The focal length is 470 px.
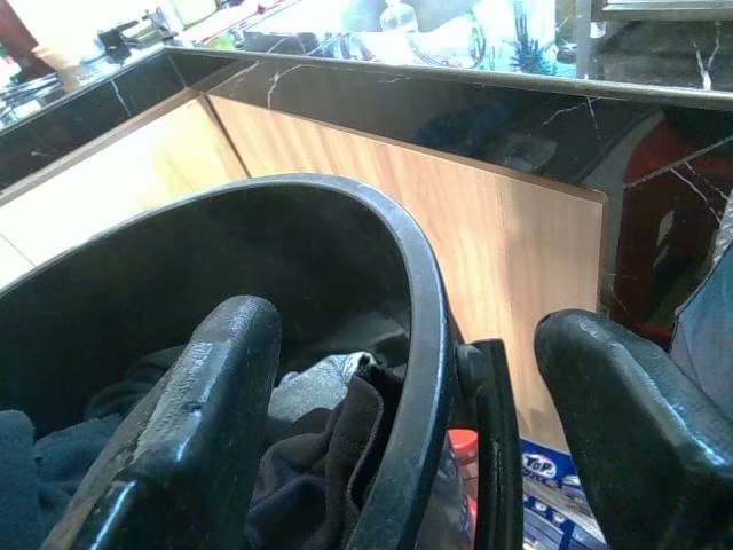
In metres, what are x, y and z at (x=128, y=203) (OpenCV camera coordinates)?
(-0.555, -0.145, 1.059)

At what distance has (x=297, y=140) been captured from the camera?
0.848 m

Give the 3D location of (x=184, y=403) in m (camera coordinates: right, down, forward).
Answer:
(-0.026, 0.019, 0.063)

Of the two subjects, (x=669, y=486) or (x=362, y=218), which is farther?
(x=362, y=218)

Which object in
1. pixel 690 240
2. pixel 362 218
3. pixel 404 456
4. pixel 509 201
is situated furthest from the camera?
pixel 509 201

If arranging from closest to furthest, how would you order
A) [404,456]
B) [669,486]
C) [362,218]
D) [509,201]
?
1. [669,486]
2. [404,456]
3. [362,218]
4. [509,201]

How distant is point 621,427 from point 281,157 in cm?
95.5

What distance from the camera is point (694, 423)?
0.061 metres

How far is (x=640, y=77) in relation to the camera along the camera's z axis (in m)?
0.324

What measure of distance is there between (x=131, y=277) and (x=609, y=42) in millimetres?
402

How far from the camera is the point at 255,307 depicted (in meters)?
0.096

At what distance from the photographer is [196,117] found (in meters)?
1.075

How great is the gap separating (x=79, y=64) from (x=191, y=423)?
4.569 ft

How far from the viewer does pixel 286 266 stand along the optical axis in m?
0.297

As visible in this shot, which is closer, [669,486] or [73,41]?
[669,486]

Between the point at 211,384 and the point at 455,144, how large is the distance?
0.483 metres

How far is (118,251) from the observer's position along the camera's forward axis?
0.298 meters

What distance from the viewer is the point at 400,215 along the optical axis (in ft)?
0.651

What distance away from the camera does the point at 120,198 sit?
104.7 centimetres

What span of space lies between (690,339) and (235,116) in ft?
3.029

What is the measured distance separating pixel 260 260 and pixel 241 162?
37.58 inches

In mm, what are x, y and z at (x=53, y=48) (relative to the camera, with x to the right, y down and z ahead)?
(-800, -546, 1167)
